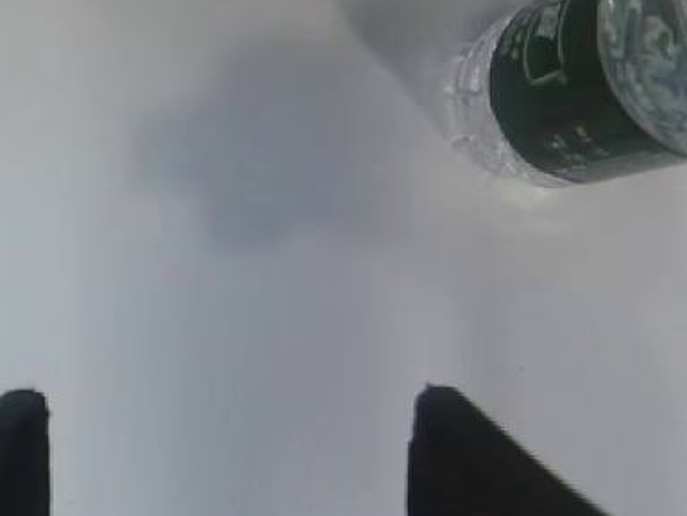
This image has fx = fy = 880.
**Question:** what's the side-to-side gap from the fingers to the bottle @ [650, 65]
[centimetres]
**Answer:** right: 9.1

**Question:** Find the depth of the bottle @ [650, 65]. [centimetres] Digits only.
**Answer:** 19.2

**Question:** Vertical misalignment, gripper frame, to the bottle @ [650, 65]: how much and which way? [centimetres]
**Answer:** up: 3.5

